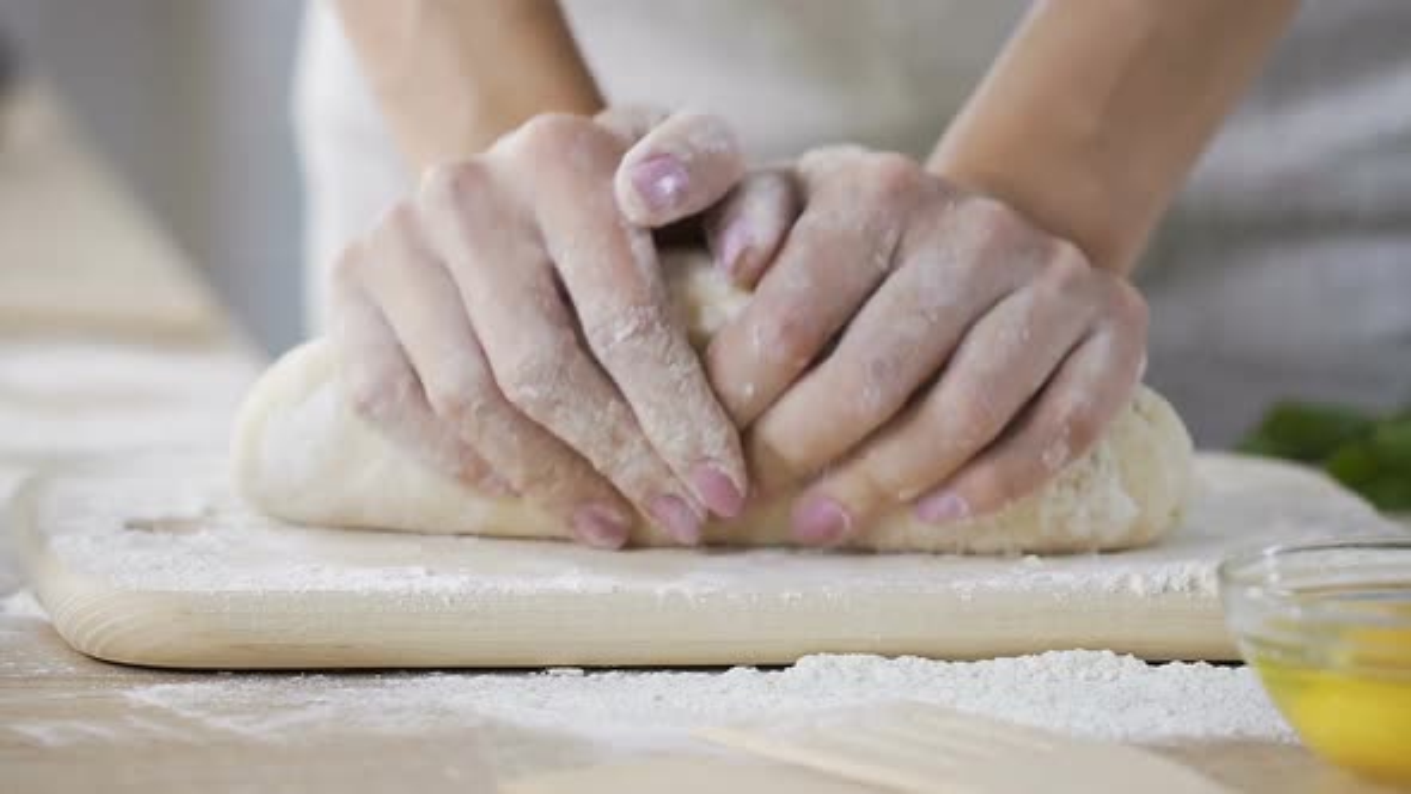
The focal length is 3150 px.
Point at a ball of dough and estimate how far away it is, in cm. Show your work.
Position in the image: (405, 493)
Edge pixels: (233, 450), (1187, 493)
Span in pixels = sqrt((1187 - 233)**2 + (493 - 450)**2) = 955 px
Real span ~ 21.5 cm
Depth = focal length * real span / span in pixels = 3150 * 21.5 / 955 = 70.9 cm
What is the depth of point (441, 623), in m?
0.627
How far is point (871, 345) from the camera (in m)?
0.673
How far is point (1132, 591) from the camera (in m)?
0.638
